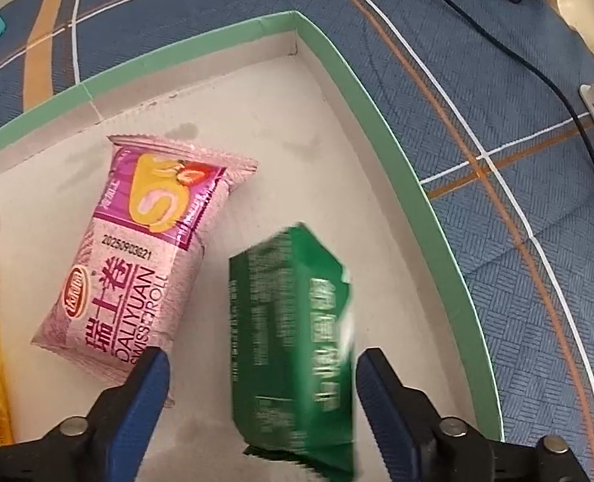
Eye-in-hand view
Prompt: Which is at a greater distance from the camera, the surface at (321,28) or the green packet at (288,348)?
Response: The surface at (321,28).

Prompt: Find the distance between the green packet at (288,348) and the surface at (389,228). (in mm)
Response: The distance is about 74 mm.

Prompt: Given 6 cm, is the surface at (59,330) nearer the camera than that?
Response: no

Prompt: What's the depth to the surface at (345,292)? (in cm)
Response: Roughly 12.5 cm from the viewpoint.

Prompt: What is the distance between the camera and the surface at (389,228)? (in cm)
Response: 16.0 cm, roughly.

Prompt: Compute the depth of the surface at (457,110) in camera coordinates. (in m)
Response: The depth is 0.183 m.

